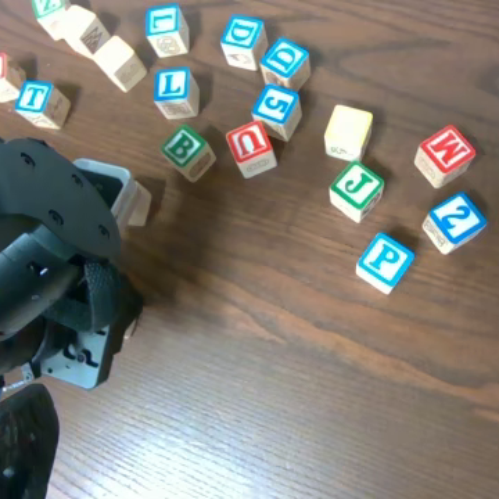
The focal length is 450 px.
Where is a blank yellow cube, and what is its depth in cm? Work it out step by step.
Pixel: (348, 132)
Edge pixels: (341, 159), (354, 108)
Span in pixels = sqrt((354 - 341)**2 + (159 - 108)**2) = 53 px
Actual span ~ 4.0 cm
Distance = focal length * actual span / span in pixels = 450 * 4.0 / 53 = 34.0 cm
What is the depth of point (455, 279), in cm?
33.4
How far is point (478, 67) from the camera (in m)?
0.373
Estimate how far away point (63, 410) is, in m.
0.357
